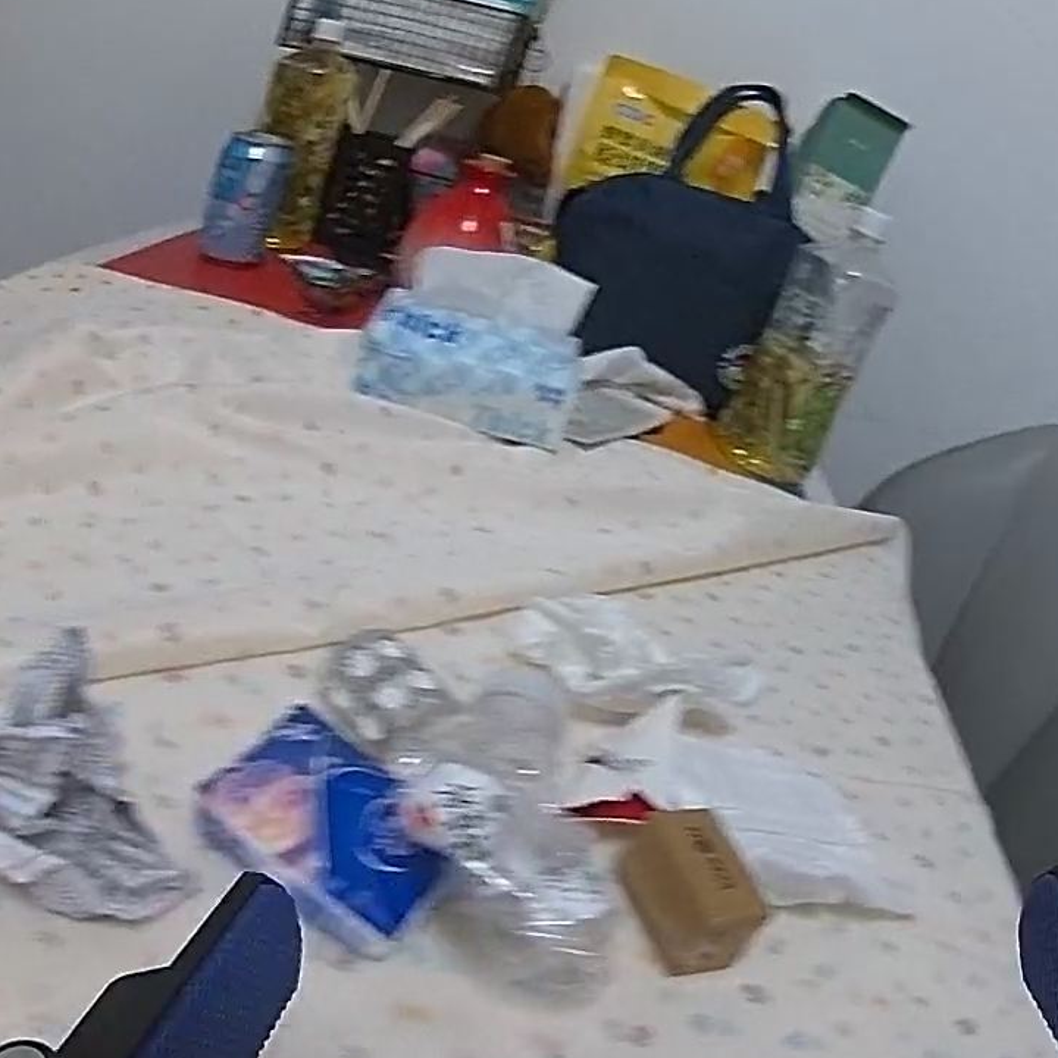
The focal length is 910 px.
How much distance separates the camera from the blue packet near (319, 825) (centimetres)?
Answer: Roughly 24 cm
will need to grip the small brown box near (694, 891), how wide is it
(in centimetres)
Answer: Roughly 4 cm
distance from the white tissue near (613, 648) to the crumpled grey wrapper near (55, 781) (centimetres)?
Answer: Roughly 22 cm
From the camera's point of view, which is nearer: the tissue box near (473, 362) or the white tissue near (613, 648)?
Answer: The white tissue
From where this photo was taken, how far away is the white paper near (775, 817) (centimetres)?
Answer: Roughly 35 cm
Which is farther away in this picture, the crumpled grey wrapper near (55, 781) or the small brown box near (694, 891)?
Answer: The small brown box
